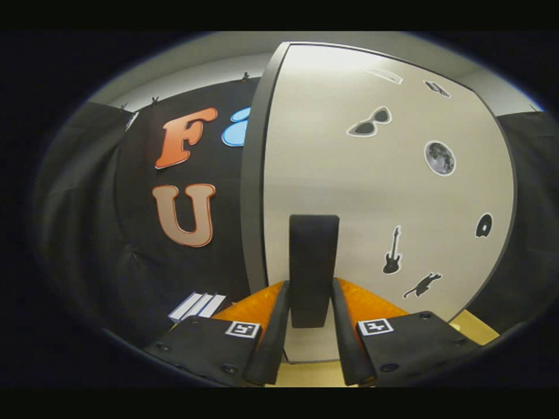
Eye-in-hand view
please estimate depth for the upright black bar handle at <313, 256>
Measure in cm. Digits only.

12.9

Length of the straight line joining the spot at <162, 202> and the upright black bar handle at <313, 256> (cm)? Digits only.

80.3

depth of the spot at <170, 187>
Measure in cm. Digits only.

71.2

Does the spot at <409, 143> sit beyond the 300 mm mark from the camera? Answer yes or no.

No.

